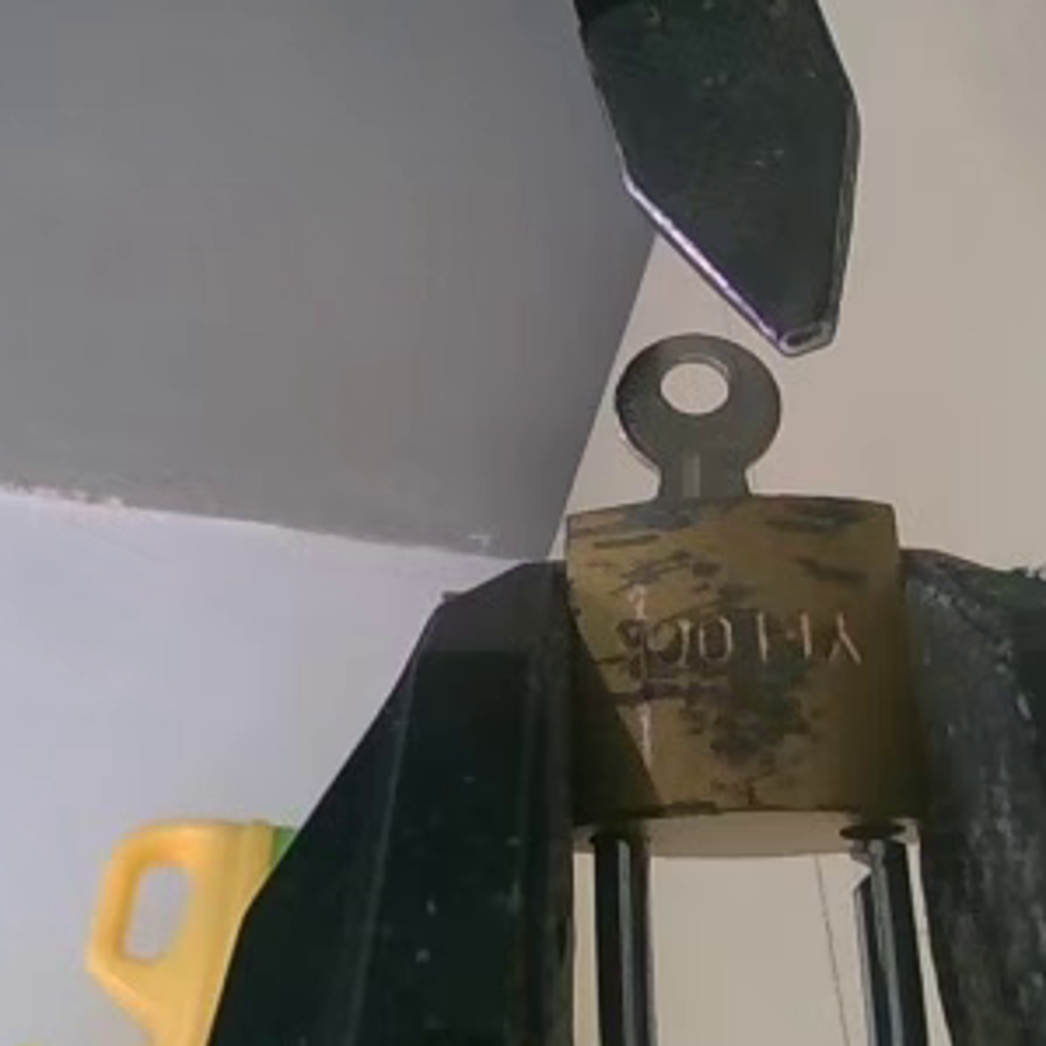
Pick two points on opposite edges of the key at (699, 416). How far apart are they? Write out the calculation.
Physical size ≈ 1.3 cm
Edge pixels: (625, 427), (781, 406)
Size in pixels = sqrt((781 - 625)^2 + (427 - 406)^2) = 157 px
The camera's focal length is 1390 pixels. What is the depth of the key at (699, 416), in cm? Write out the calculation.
Distance from the camera = focal length * physical size / size in pixels = 1390 * 1.3 / 157 = 11.5 cm
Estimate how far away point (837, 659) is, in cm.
9.2
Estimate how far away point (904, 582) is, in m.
0.096
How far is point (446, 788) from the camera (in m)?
0.070
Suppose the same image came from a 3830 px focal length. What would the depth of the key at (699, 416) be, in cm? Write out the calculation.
Distance from the camera = focal length * physical size / size in pixels = 3830 * 1.3 / 157 = 31.7 cm
